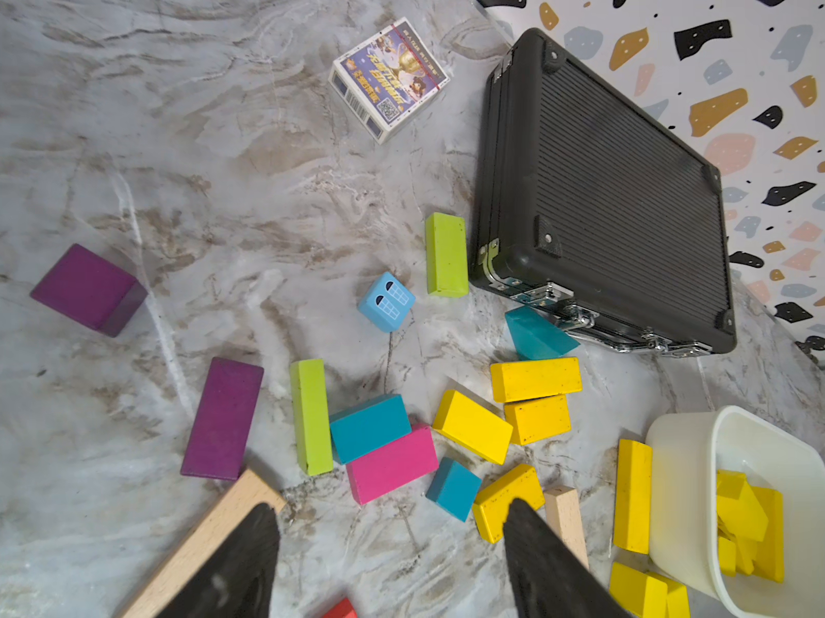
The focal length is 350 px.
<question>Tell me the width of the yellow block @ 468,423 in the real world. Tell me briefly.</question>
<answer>Edge to edge, the yellow block @ 468,423 spans 3.1 cm.</answer>
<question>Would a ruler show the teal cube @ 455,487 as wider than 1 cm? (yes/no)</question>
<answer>Yes.</answer>
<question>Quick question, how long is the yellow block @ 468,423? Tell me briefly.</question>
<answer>In real life, the yellow block @ 468,423 is about 6.3 cm long.</answer>
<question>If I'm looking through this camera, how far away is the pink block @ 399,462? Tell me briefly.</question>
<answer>From where the picture was taken, the pink block @ 399,462 is about 23.0 cm away.</answer>
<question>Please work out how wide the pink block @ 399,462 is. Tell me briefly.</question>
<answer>A gripper closing on the pink block @ 399,462 needs an opening of about 2.7 cm.</answer>
